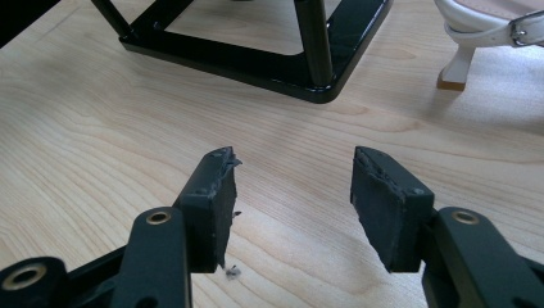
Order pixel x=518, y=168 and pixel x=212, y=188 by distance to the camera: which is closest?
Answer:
pixel x=212, y=188
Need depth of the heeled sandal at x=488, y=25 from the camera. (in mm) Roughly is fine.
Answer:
about 123 mm
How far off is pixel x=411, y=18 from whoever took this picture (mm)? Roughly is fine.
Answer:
about 224 mm
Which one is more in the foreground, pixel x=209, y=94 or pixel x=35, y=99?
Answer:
pixel x=209, y=94
